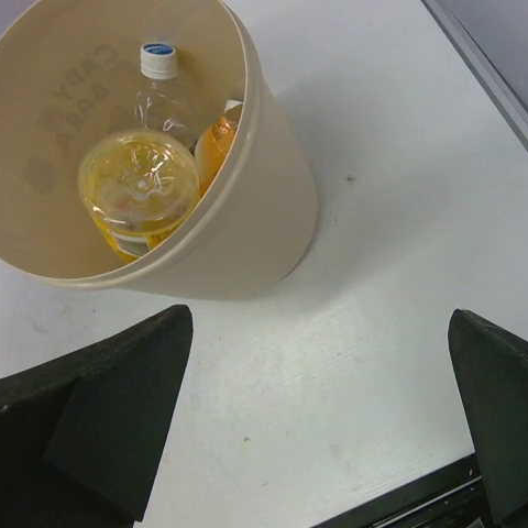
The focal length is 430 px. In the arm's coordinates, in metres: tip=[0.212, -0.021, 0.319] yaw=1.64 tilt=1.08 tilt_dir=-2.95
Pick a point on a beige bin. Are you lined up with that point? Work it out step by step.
Beige bin: at (57, 79)
Where the gripper would land if it went straight down: (388, 338)
Gap right in the image ≈ -0.261 m
Gap up in the image ≈ 0.213 m
Image right, in the arm's axes = (cos(yaw), sin(yaw)) = (cos(1.64), sin(1.64)) = (-0.069, 0.998)
Image up, in the arm's axes = (-sin(yaw), cos(yaw)) = (-0.998, -0.069)
Move = gap right × image right + gap up × image up = -0.261 × (-0.069, 0.998) + 0.213 × (-0.998, -0.069) = (-0.195, -0.275) m
Target = tip + move = (0.212, -0.021) + (-0.195, -0.275) = (0.017, -0.296) m
Length of the move = √((-0.195)² + (-0.275)²) = 0.337 m
Lined up (within 0.02 m)? 0.337 ≥ 0.02, so no
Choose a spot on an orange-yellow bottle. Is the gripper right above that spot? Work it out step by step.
Orange-yellow bottle: at (213, 145)
Where the gripper would land if it went straight down: (388, 338)
Gap right in the image ≈ -0.114 m
Gap up in the image ≈ 0.139 m
Image right, in the arm's axes = (cos(yaw), sin(yaw)) = (cos(1.64), sin(1.64)) = (-0.069, 0.998)
Image up, in the arm's axes = (-sin(yaw), cos(yaw)) = (-0.998, -0.069)
Move = gap right × image right + gap up × image up = -0.114 × (-0.069, 0.998) + 0.139 × (-0.998, -0.069) = (-0.131, -0.123) m
Target = tip + move = (0.212, -0.021) + (-0.131, -0.123) = (0.081, -0.144) m
Length of the move = √((-0.131)² + (-0.123)²) = 0.180 m
Lined up (within 0.02 m)? 0.180 ≥ 0.02, so no
